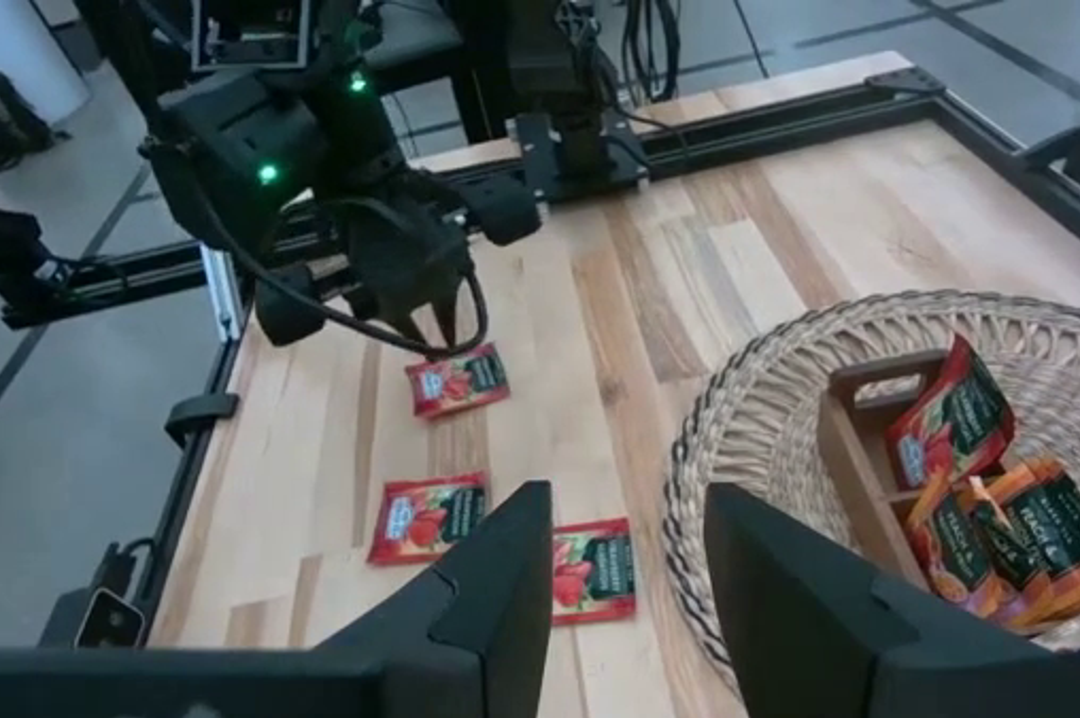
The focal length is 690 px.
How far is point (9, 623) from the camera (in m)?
1.534
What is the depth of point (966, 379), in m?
0.364
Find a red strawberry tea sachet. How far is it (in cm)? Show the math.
Position in the image: (592, 544)
Edges: (594, 523), (594, 619)
Apparent size = 619 - 523 = 96 px
Actual size ≈ 6.1 cm
Distance from the camera = focal length * actual size / apparent size = 690 * 6.1 / 96 = 43.8 cm
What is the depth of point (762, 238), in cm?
62.2
